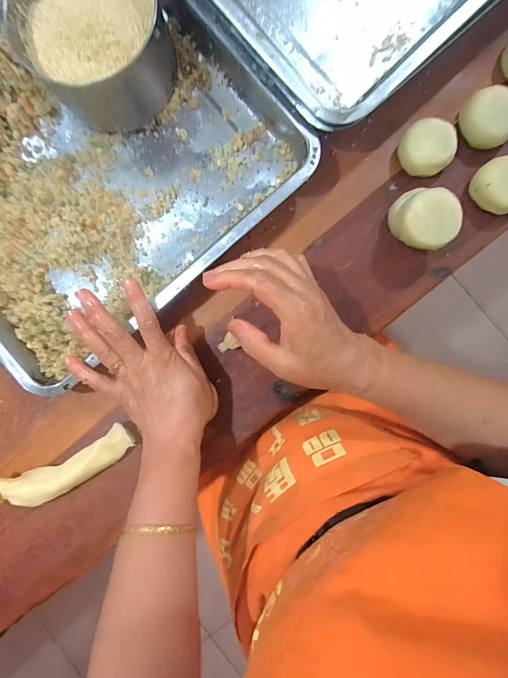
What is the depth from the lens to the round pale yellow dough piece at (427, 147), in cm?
36.0
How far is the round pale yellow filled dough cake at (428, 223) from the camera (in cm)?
33.6
